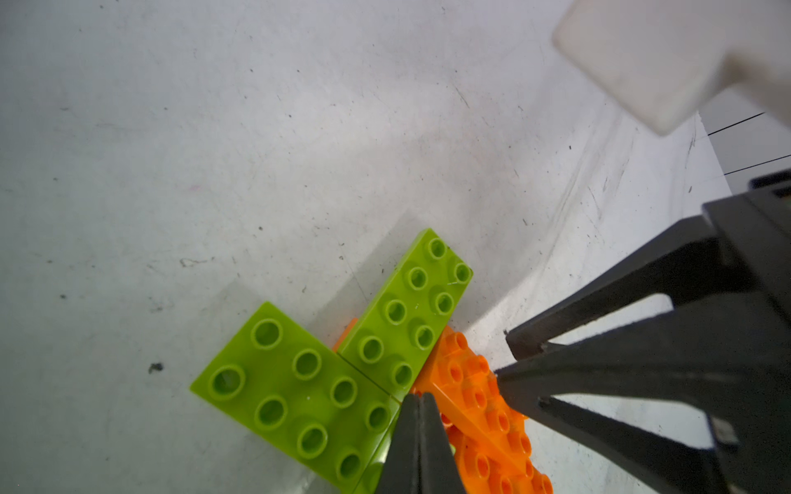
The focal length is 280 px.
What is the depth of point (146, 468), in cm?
8.7
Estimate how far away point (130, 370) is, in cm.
8.9
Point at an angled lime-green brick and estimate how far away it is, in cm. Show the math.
Location: (276, 379)
Edges: (227, 344), (379, 444)
Apparent size = sqrt((379 - 227)^2 + (444 - 344)^2) = 182 px
Actual size: about 5.9 cm
Depth = focal length * actual size / apparent size = 280 * 5.9 / 182 = 9.1 cm
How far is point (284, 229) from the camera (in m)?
0.116
